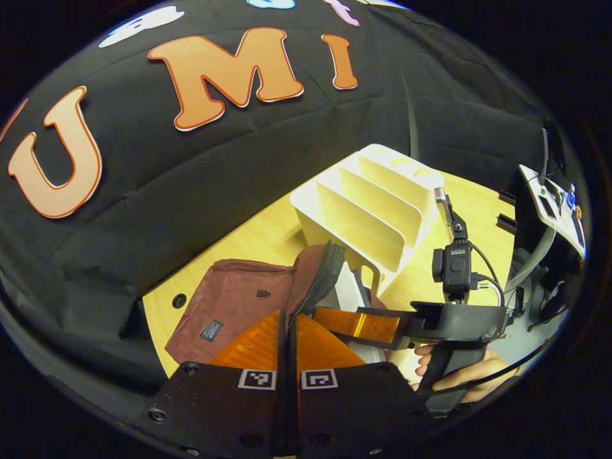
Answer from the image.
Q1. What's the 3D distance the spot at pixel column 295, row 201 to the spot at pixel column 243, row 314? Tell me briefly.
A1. Somewhere around 11.1 inches.

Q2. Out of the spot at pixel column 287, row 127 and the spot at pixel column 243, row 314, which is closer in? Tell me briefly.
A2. The spot at pixel column 243, row 314, it seems.

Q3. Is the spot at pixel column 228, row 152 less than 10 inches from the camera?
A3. No

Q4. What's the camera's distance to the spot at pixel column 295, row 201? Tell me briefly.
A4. 16.7 inches or so.

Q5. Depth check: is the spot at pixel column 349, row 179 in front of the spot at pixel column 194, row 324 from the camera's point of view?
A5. No

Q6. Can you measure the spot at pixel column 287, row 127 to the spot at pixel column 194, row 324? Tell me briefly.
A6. approx 24.9 inches

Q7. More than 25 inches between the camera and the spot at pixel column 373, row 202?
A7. No

